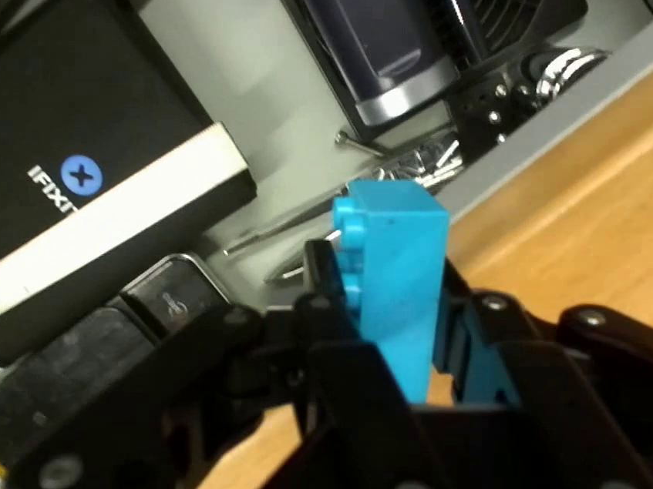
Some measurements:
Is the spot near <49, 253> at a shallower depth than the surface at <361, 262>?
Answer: no
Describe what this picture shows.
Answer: A black robotic gripper holds a bright blue toy brick above a drawer containing a black box and various tools, with a wooden surface alongside.
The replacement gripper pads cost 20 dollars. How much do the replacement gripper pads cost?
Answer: The replacement gripper pads cost 20 dollars.
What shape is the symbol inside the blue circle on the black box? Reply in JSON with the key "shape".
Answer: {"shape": "cross"}
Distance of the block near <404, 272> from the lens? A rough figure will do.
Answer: 146 millimetres
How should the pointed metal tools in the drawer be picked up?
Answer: Grip them away from their sharp tips to avoid getting poked.
